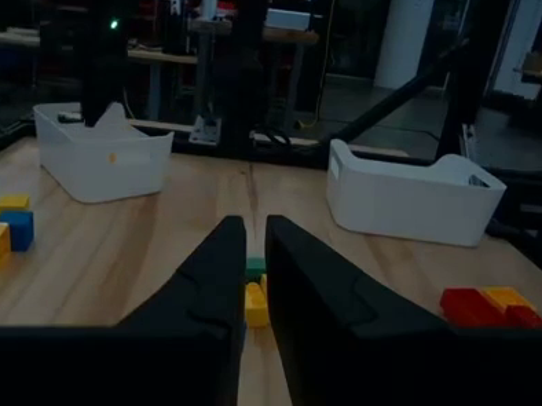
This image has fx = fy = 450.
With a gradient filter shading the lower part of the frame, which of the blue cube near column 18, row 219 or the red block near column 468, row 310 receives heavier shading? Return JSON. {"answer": "the red block"}
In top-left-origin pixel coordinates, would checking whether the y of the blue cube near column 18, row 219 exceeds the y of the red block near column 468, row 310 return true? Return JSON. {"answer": "no"}
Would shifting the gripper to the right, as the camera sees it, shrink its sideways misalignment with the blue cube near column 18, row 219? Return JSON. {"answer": "no"}
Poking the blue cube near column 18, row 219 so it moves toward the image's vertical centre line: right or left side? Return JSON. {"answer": "left"}
